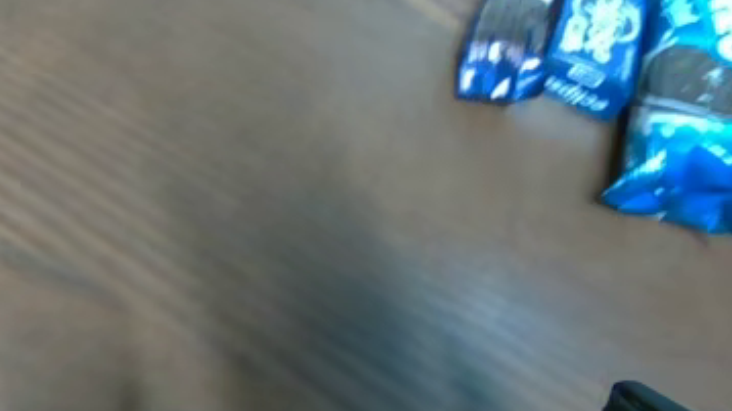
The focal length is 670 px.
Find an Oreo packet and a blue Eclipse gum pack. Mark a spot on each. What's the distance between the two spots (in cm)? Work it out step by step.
Oreo packet: pixel (683, 183), depth ≈ 23.3 cm
Blue Eclipse gum pack: pixel (593, 54), depth ≈ 27.2 cm
Offset across the image ≈ 5.5 cm
Depth offset = 27.2 − 23.3 = 3.9 cm
Distance = √(offset across the image² + depth offset²) = √(5.5² + 3.9²) = 6.7 cm
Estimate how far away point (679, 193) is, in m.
0.236
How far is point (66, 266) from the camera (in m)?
0.204
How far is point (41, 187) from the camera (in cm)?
21.8
